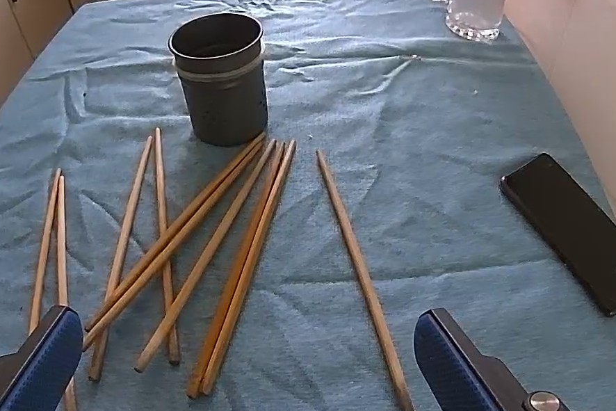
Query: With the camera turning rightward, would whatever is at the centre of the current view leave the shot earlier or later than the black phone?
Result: earlier
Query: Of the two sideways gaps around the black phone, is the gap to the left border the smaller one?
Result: no
